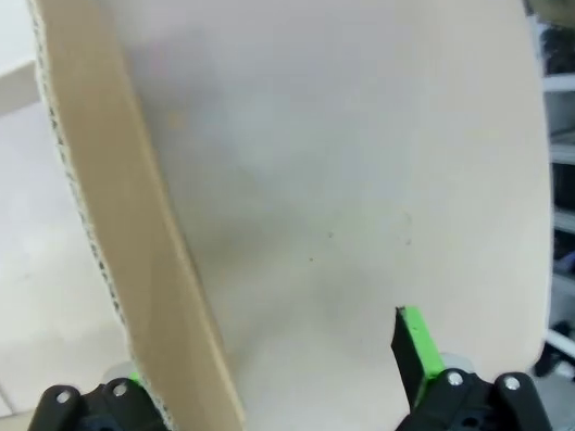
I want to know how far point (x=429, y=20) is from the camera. 32.3 cm
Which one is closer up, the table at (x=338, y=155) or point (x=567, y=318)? the table at (x=338, y=155)
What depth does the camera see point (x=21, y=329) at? 27.3 cm
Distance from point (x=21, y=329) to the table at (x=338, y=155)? 31.1 cm
